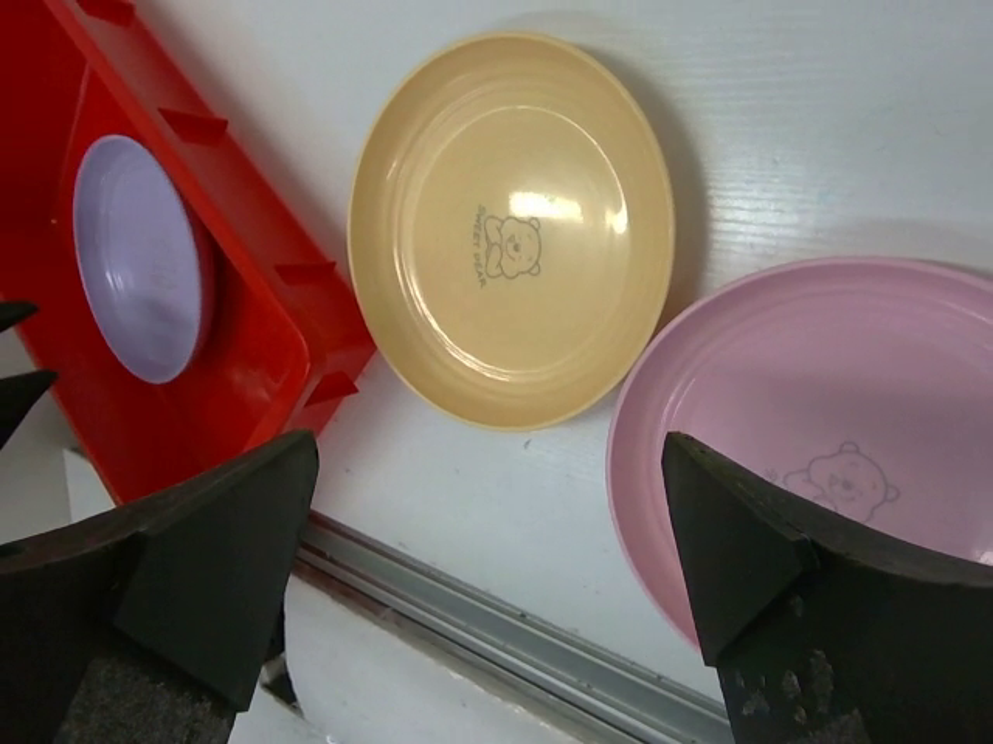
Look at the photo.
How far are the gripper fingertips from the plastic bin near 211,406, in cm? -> It's 44.4 cm.
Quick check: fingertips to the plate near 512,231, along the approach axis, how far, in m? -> Approx. 0.188 m.
